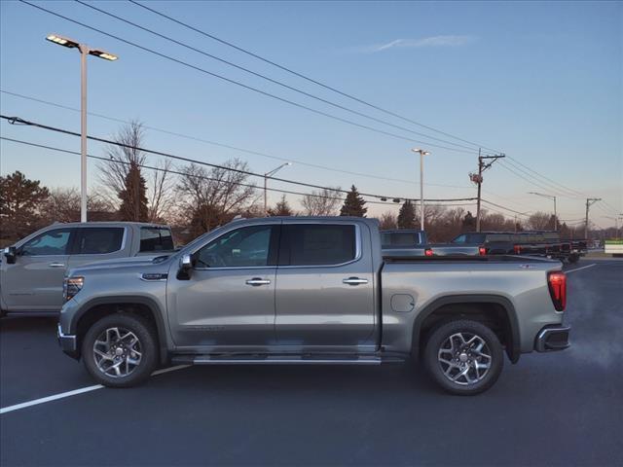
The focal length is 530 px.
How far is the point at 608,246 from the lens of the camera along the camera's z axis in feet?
161

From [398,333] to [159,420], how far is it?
2503mm

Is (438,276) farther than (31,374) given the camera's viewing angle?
No

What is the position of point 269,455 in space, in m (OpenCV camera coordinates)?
(-0.33, 1.74, 4.16)

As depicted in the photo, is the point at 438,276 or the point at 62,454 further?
the point at 438,276

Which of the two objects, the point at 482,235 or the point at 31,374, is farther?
the point at 482,235

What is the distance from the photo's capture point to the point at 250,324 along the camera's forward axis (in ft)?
18.6

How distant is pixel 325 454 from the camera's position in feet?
13.7

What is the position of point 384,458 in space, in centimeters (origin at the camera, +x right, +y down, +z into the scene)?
(56, 173, 410)

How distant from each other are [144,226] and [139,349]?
4.70 meters

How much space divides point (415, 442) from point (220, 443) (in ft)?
5.27

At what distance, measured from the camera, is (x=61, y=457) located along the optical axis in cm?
413

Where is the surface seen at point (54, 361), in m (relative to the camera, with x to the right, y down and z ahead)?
(-3.49, 1.74, 7.26)

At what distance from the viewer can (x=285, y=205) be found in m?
66.1

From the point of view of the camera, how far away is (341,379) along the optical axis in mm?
6316

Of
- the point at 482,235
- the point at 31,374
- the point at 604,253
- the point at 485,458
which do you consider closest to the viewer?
the point at 485,458

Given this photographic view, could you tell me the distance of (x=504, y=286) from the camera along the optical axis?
5543mm

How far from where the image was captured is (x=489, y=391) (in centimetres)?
579

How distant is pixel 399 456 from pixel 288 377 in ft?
8.16

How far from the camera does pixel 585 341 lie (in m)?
8.67

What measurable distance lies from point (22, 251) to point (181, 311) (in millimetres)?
5232

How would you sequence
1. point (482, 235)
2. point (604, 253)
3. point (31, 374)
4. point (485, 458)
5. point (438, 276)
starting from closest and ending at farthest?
point (485, 458), point (438, 276), point (31, 374), point (482, 235), point (604, 253)

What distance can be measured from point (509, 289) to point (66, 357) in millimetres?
5919
